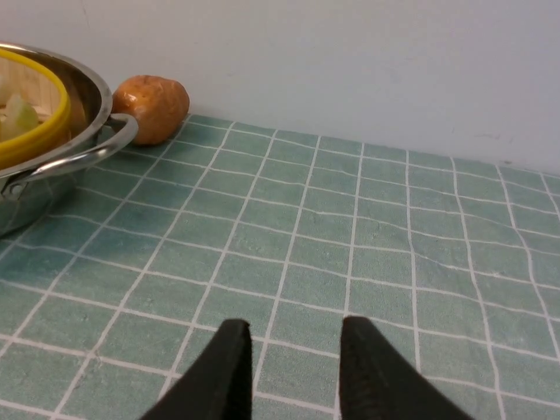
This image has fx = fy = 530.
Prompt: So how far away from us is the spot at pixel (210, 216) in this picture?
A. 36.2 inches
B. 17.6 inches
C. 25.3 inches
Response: B.

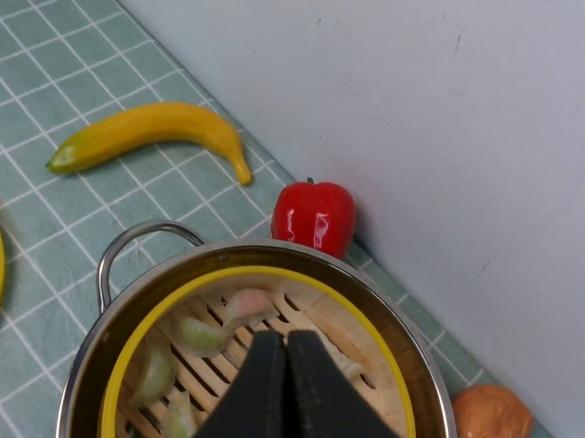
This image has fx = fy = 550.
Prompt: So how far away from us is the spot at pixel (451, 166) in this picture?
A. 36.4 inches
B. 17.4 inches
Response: B.

